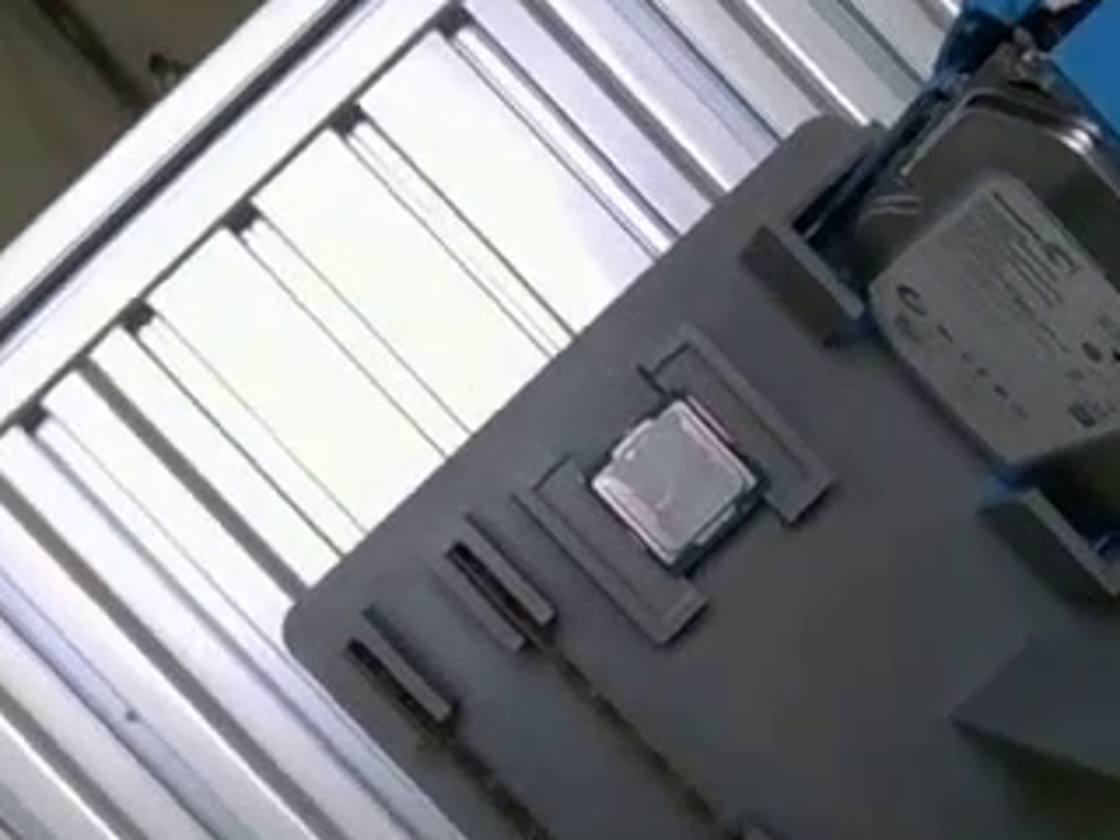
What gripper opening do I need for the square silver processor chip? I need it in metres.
~0.036 m
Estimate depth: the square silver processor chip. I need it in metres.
~0.360 m
